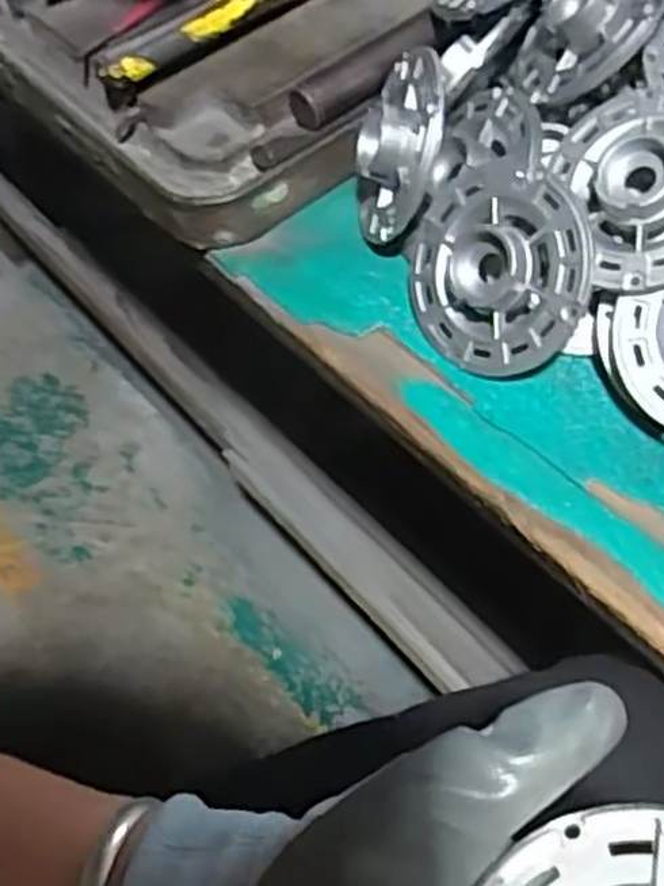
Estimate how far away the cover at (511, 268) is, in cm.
49.0
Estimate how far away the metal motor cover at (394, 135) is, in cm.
54.4
